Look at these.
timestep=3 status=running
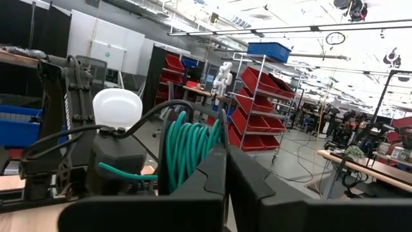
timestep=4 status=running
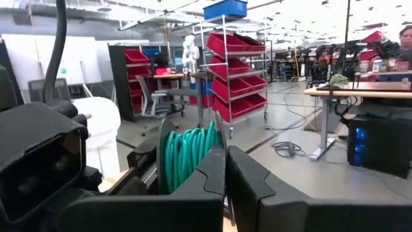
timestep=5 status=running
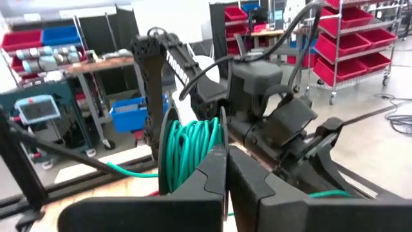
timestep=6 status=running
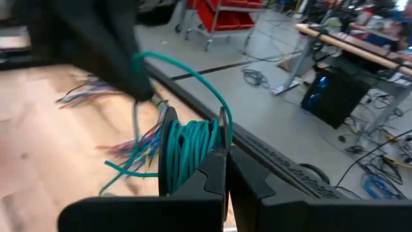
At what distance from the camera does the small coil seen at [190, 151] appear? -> Approximately 0.11 m
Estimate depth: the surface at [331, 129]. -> Approximately 2.14 m
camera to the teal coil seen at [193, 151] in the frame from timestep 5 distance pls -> Approximately 0.11 m
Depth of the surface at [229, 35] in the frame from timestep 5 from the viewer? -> Approximately 4.61 m
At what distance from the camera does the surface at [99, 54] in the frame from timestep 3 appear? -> Approximately 4.20 m
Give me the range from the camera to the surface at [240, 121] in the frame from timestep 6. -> Approximately 1.89 m
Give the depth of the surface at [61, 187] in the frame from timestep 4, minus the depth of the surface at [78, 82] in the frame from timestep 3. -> -0.25 m
